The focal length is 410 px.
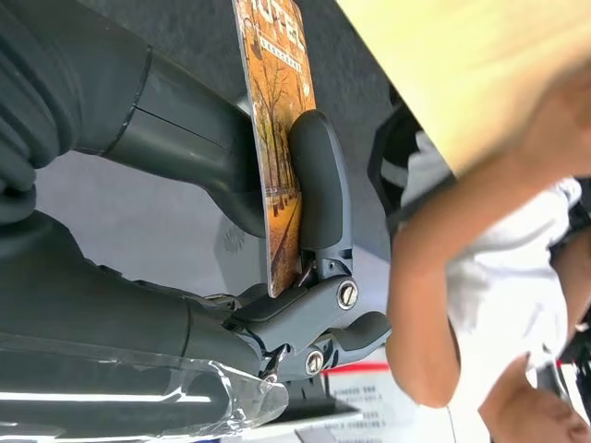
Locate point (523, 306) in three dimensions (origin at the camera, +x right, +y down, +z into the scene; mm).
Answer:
(409, 154, 724)

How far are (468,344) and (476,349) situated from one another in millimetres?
20

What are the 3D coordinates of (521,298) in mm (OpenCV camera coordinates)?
(404, 138, 721)

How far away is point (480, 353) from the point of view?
68.9cm

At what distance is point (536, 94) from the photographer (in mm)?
402

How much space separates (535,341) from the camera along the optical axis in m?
0.75

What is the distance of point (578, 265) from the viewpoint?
0.83 metres

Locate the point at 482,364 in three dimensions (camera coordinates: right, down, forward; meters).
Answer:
(0.320, 0.244, 0.692)

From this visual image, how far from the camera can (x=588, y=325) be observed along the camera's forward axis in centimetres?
148.3

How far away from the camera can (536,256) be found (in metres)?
0.73

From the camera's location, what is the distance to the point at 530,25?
0.33 metres

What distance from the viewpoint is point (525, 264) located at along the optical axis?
0.72 m

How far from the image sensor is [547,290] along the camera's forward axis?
29.49 inches

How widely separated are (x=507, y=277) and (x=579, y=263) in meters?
0.25
